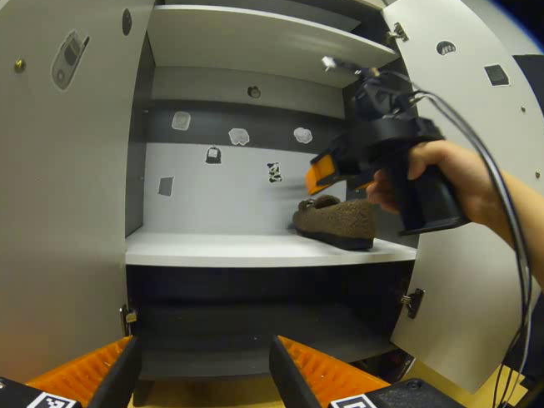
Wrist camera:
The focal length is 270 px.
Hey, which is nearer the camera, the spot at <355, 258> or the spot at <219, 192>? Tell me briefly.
Closer: the spot at <355, 258>
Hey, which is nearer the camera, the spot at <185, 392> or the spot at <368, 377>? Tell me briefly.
Closer: the spot at <368, 377>
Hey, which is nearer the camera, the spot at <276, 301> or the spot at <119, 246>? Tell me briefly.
Closer: the spot at <119, 246>
